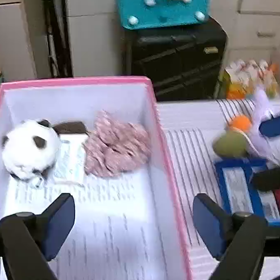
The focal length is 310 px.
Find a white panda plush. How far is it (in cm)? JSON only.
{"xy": [30, 147], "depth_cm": 35.4}
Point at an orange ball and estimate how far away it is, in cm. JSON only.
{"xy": [239, 123], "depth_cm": 45.2}
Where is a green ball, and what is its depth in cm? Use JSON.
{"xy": [230, 144], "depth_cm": 42.6}
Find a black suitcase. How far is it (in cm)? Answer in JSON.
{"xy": [175, 59], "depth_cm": 97.5}
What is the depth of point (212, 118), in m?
0.504
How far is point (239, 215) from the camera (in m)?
0.106
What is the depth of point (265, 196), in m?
0.380
